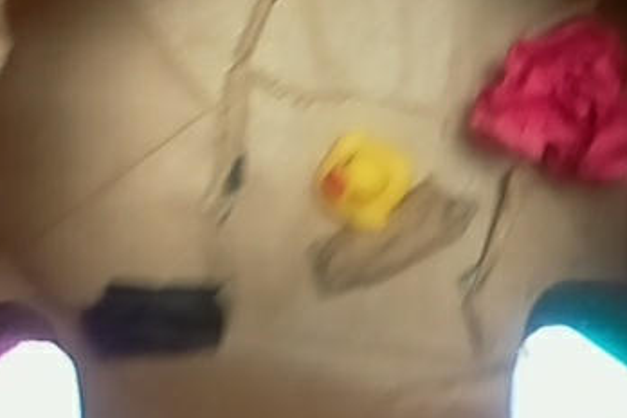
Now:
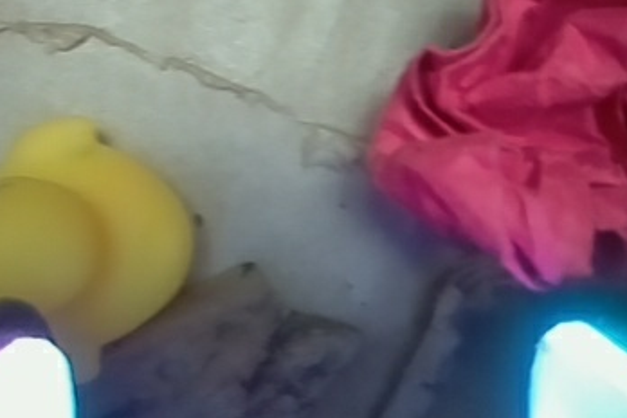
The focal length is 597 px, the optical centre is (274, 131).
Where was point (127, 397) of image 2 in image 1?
[394, 233]
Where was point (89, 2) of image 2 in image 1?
[348, 82]
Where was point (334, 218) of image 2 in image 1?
[459, 155]
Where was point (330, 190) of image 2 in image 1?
[455, 143]
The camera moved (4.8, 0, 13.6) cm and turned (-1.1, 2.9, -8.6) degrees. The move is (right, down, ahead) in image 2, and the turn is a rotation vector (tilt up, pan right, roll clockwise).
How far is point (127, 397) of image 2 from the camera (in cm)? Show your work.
Match in image 1: (394, 233)
Lens distortion: small
Corrected for the turn = (394, 233) rotated by (1.1, -2.9, 8.6) degrees = (347, 235)
Disparity in x = 347 - 127 = 220 px
Pixels from centre = 347 - 274 = 73 px
Depth = (focal length * move right - pixels from centre * move ahead) / disparity = (597 * 4.8 - 73 * 13.6) / 220 = (2865.6 - 992.8) / 220 = 1872.8 / 220 = 8.5 cm
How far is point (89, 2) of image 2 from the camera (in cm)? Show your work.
Match in image 1: (348, 82)
Lens distortion: small
Corrected for the turn = (348, 82) rotated by (1.1, -2.9, 8.6) degrees = (325, 80)
Disparity in x = 325 - 89 = 236 px
Pixels from centre = 325 - 274 = 51 px
Depth = (focal length * move right - pixels from centre * move ahead) / disparity = (597 * 4.8 - 51 * 13.6) / 236 = (2865.6 - 693.6) / 236 = 2172 / 236 = 9.2 cm
